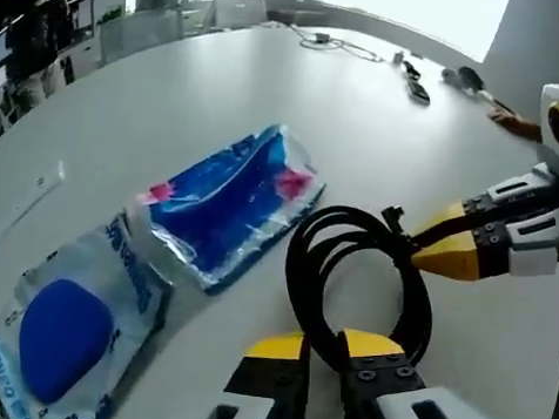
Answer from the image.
In this image, pixel (305,76) is behind pixel (177,391) by roughly 12 in.
Looking through the camera, pixel (315,36) is about 31 in away.
Pixel (168,411) has a depth from the camera of 4 in.
The actual distance between pixel (483,285) and pixel (177,391) is close to 10 in.
The camera sees pixel (149,182) at a depth of 8 in.
Relative to the camera, pixel (446,60) sits at a depth of 49 in.
Pixel (483,285) has a depth from the camera of 6 in.
The estimated distance from pixel (168,411) to pixel (315,36) is 42 in.
